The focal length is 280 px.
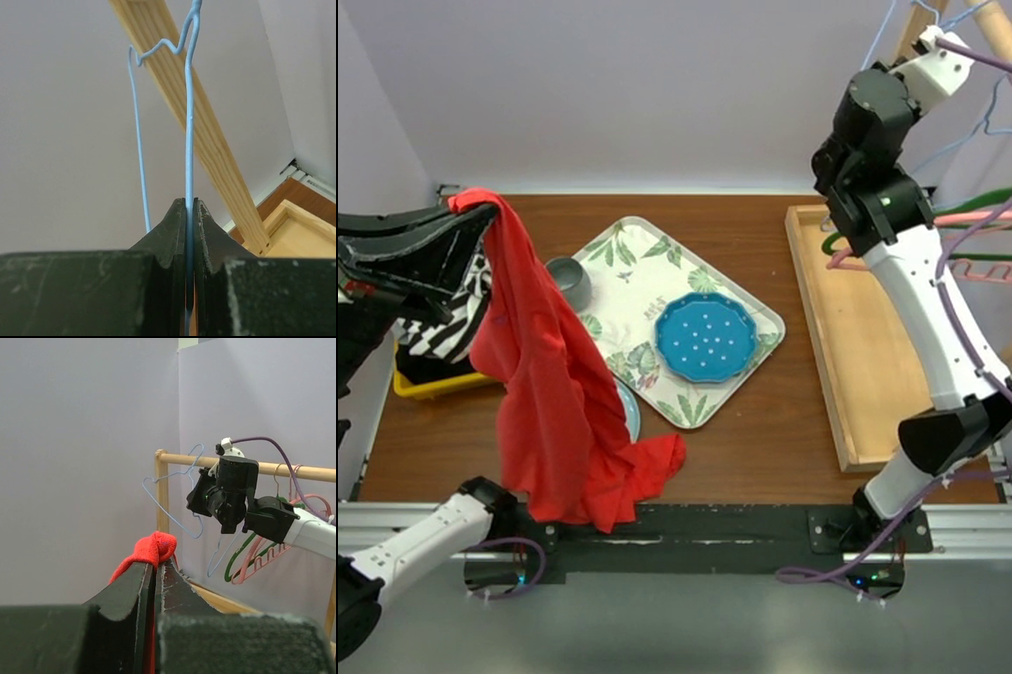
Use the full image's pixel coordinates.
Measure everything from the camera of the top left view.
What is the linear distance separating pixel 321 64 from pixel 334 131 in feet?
0.503

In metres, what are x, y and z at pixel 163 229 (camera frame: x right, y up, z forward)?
(-0.002, -0.022, 0.100)

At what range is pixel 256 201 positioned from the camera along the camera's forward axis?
0.725 metres

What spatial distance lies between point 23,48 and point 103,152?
0.186 meters

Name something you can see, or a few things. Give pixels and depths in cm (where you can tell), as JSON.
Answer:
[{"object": "bare blue wire hanger", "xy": [189, 106]}, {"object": "wooden rack", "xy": [223, 161], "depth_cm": 40.8}]

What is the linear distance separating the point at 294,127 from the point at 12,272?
0.717 metres

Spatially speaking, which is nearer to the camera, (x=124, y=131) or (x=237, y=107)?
(x=124, y=131)

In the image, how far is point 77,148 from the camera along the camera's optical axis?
1.507ft

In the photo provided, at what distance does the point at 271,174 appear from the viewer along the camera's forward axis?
0.729 m

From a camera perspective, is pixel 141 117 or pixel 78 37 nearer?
pixel 78 37

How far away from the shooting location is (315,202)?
631mm

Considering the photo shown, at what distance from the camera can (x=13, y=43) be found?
36.3 cm

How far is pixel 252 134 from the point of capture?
2.065ft

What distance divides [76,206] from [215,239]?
1.493 feet

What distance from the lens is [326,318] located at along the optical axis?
1.09 inches

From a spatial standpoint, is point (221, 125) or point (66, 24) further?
point (221, 125)

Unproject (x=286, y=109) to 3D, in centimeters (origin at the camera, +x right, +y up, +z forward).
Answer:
(28.5, 14.1, 64.0)

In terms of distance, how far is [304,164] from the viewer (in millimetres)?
731
